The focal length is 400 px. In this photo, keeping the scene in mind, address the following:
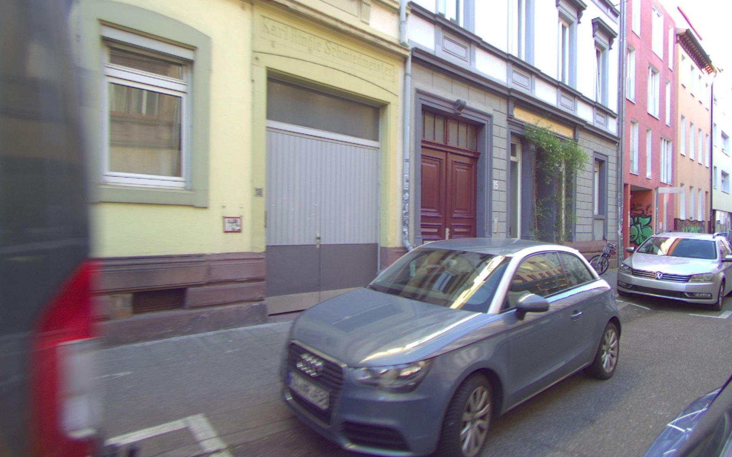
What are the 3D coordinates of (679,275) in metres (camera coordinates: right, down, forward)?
(6.10, 0.88, 7.91)

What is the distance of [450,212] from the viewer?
8777mm

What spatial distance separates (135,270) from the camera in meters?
4.47

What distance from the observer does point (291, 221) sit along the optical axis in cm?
618

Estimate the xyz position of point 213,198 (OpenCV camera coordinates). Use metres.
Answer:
(-2.00, -0.38, 5.18)

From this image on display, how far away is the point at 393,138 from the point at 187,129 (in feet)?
11.7

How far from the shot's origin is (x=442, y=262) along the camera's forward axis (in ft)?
11.7

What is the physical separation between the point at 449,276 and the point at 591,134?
36.6ft

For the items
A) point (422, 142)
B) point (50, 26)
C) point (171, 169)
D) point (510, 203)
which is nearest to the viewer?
point (50, 26)

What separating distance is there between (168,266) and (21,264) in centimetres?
133

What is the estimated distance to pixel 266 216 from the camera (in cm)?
568

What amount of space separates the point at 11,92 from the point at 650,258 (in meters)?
10.7

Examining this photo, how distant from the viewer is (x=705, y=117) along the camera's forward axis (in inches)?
923

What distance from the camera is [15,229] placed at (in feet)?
12.9

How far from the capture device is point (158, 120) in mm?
5436

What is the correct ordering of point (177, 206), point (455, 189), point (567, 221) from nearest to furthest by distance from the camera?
point (177, 206)
point (455, 189)
point (567, 221)

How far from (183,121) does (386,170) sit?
11.5 feet

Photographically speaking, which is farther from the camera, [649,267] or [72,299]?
[649,267]

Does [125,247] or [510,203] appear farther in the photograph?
[510,203]

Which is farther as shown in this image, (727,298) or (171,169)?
(727,298)

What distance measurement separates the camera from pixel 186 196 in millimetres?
4938

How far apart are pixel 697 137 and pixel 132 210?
28017mm

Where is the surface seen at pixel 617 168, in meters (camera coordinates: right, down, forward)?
(9.23, -2.12, 14.82)
